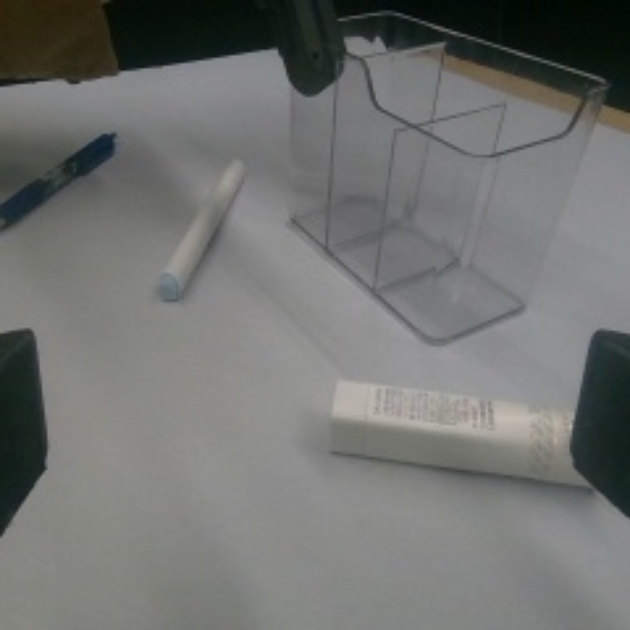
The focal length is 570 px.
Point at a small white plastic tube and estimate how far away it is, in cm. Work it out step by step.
Location: (395, 423)
Opposite edges: (458, 469), (468, 396)
Span in pixels = sqrt((468 - 458)**2 + (469 - 396)**2) = 74 px
Real span ~ 2.4 cm
Depth = focal length * real span / span in pixels = 570 * 2.4 / 74 = 18.5 cm
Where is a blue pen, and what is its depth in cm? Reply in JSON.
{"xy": [98, 150], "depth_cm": 40.6}
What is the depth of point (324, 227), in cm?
29.2
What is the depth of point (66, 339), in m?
0.255
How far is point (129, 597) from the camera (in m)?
0.164
